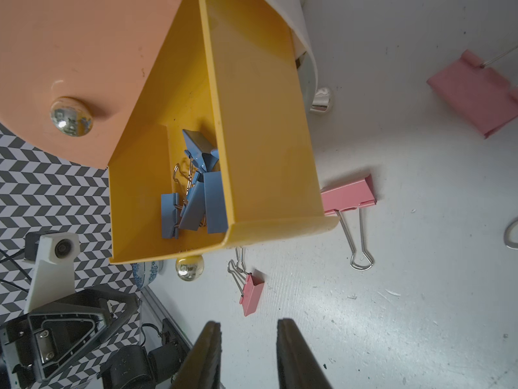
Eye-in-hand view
is the blue clip @ column 200, row 150 over 10 mm wide
yes
Distance of the blue clip @ column 200, row 150 from the lens in millimeters?
About 197 mm from the camera.
